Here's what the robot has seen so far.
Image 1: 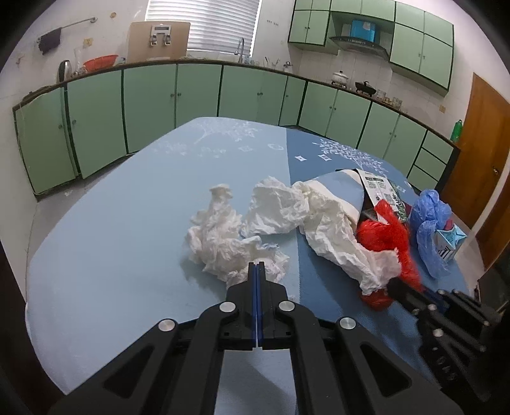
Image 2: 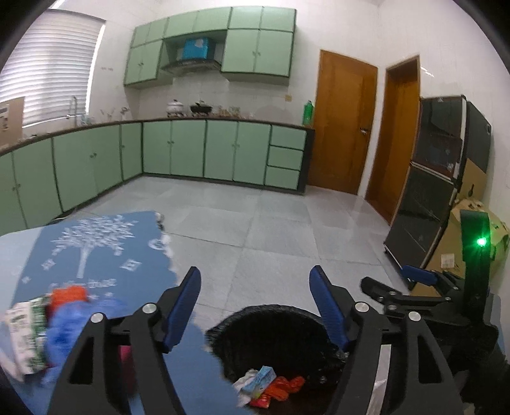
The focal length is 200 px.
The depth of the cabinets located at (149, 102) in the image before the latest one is 1123 mm.
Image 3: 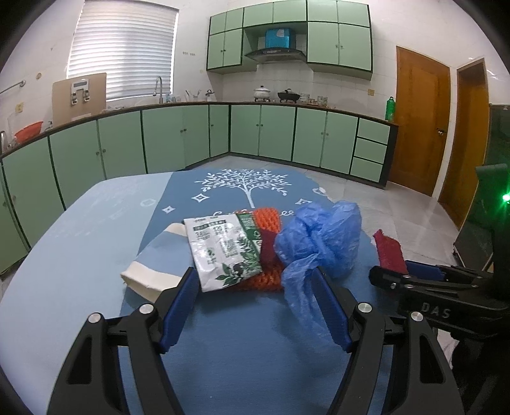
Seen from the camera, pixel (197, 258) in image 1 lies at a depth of 145 mm.
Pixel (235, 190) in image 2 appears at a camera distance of 2076 mm.
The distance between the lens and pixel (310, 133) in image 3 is 2015 mm.
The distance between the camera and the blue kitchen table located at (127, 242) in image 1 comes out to 151 mm.
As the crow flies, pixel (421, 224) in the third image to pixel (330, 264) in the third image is 1780 mm.
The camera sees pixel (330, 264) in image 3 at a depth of 156 mm.
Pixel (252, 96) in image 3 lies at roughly 2583 mm from the camera.
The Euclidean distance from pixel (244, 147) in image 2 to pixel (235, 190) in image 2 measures 470 mm.
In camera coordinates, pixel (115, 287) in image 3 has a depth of 161 mm.
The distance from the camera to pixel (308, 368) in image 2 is 421 mm.
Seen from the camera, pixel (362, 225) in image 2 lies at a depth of 1658 mm.
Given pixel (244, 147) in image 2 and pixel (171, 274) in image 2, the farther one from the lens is pixel (244, 147) in image 2.
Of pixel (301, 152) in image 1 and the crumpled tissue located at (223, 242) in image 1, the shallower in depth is the crumpled tissue located at (223, 242) in image 1.
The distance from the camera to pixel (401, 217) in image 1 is 186 mm.
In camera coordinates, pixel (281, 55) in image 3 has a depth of 1850 mm.
